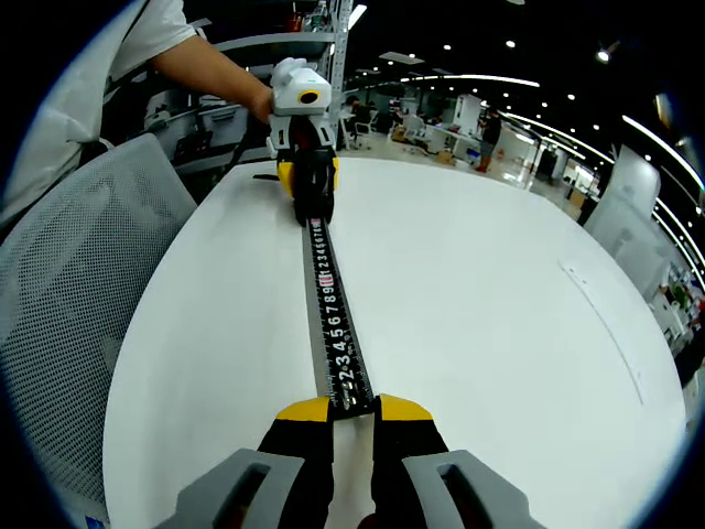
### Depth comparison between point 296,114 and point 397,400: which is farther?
Point 296,114.

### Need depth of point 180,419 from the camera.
9.5cm.

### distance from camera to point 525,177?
376.6cm.

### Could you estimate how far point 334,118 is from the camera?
95.5cm.

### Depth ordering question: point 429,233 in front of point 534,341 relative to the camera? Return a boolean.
False

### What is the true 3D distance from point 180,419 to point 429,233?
32.7cm.

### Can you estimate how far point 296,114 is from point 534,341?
39.7cm.

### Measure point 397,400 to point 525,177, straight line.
566.3cm.

